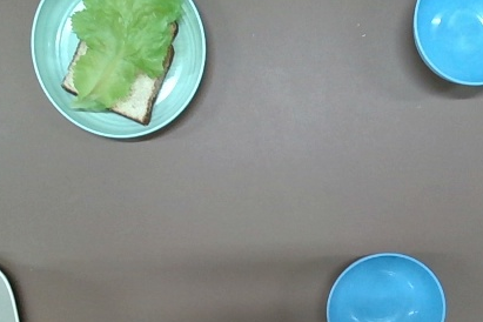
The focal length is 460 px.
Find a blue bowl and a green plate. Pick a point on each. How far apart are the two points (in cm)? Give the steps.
Blue bowl: at (478, 21), depth ≈ 50.6 cm
Green plate: at (53, 37), depth ≈ 52.2 cm
Difference across the image ≈ 48.4 cm
Depth difference = 52.2 − 50.6 = 1.6 cm
Total distance = √(difference across the image² + depth difference²) = √(48.4² + 1.6²) = 48.4 cm
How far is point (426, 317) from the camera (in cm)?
54.0
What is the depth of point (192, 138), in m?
0.544
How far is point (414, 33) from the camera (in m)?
0.520
